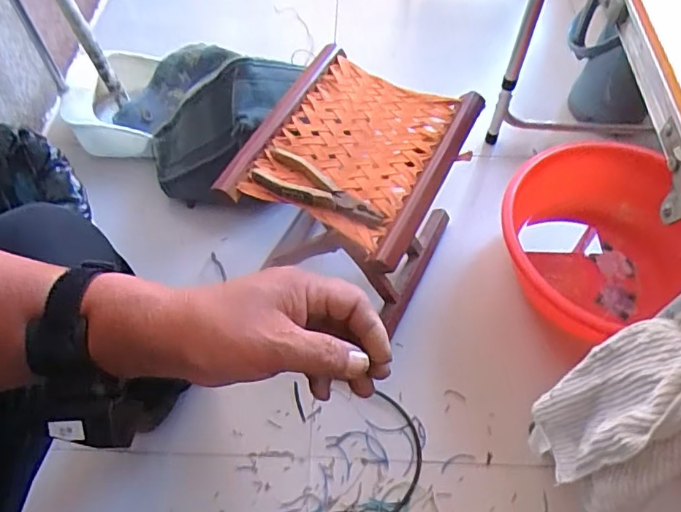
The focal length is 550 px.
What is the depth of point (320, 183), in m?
0.683
